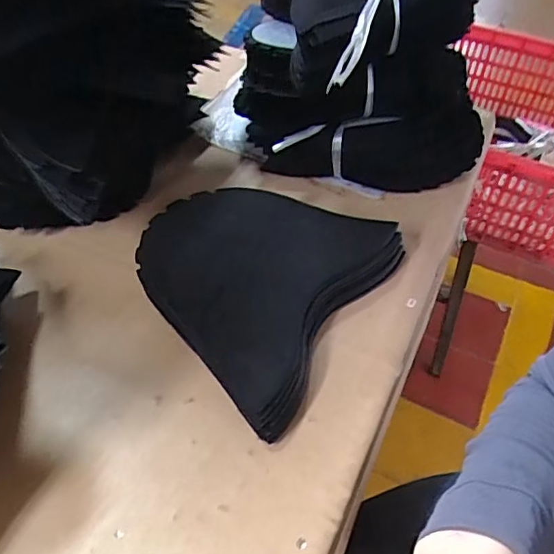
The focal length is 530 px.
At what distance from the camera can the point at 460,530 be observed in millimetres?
277

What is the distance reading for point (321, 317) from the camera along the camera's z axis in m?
0.524

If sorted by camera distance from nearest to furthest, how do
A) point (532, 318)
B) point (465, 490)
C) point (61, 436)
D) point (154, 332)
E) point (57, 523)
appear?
point (465, 490) → point (57, 523) → point (61, 436) → point (154, 332) → point (532, 318)

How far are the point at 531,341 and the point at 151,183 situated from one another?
115.0 cm

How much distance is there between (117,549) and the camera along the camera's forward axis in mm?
398

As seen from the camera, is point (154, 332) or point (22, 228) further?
point (22, 228)

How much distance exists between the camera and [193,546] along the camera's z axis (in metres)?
0.403

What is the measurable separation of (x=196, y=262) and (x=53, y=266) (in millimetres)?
172

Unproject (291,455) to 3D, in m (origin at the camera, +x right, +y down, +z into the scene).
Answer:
(0.012, 0.150, 0.446)

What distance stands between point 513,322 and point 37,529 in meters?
1.300

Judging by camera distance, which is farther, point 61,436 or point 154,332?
point 154,332

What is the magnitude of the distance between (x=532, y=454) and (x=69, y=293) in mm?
449

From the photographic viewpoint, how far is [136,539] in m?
0.404

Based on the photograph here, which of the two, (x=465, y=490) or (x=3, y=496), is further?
(x=3, y=496)

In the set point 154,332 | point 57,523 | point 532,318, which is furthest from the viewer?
point 532,318

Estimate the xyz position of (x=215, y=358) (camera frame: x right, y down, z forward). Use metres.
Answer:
(-0.054, 0.072, 0.475)

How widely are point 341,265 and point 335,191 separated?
148mm

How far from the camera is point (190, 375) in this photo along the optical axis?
0.483 metres

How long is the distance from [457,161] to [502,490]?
1.409 ft

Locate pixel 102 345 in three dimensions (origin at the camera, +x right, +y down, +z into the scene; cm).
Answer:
(-16.9, 6.6, 51.8)

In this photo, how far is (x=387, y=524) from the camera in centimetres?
54.5

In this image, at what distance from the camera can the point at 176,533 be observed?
409 mm

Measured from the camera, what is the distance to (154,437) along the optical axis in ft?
1.496
